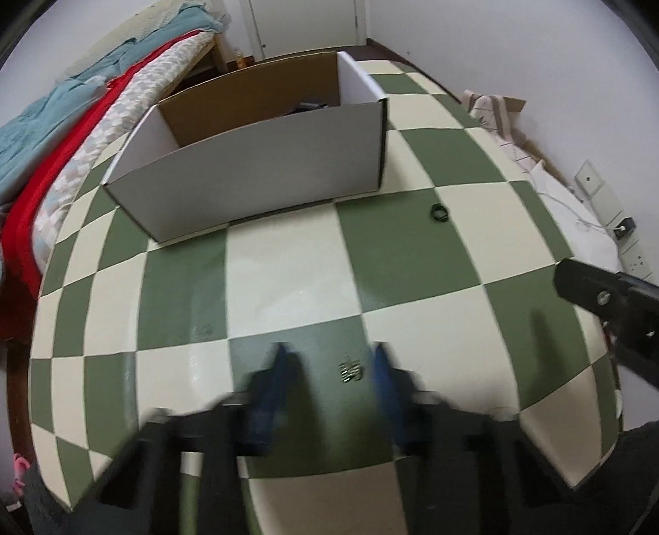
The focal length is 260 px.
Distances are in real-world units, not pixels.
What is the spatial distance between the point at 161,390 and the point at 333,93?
278mm

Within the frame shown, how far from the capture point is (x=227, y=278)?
15.7cm

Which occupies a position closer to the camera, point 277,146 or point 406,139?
point 277,146

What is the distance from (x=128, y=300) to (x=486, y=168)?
31.5cm

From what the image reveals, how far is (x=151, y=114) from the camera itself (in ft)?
0.538

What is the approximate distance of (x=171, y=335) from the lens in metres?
0.141

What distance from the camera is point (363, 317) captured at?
0.452 feet

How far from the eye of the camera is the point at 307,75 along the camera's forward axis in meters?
0.189

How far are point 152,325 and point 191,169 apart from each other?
10.5cm

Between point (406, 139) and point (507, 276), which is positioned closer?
point (507, 276)

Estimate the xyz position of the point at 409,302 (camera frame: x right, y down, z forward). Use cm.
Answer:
(4.5, 1.9, 13.9)

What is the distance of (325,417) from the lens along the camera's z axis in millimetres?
115

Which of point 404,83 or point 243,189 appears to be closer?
point 243,189

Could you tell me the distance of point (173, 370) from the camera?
13.0cm

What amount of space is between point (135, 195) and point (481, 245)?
23.0 cm

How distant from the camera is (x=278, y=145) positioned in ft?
0.434

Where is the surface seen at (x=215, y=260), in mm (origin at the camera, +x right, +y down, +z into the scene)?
(-76, -5, 164)

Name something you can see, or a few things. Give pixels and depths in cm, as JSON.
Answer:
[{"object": "white box", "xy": [259, 170], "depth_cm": 14.5}, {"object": "checkered table", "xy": [285, 264], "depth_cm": 15.7}]
